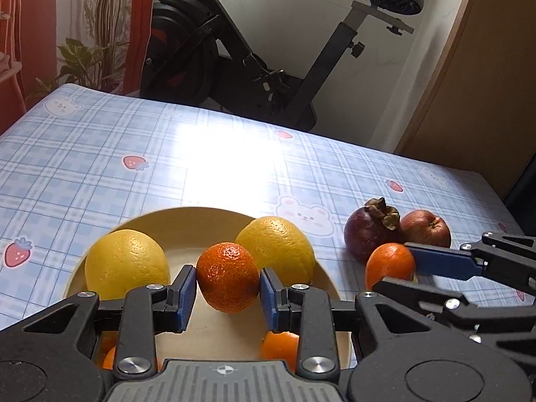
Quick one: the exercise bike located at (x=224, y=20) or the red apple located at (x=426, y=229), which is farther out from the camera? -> the exercise bike
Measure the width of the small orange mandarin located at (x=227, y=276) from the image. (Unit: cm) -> 2.8 cm
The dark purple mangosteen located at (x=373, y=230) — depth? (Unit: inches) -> 10.2 in
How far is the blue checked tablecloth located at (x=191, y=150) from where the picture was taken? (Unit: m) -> 0.371 m
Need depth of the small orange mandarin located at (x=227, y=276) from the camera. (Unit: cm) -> 13.9 cm
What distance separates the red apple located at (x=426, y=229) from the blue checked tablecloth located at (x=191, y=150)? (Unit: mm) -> 276 mm
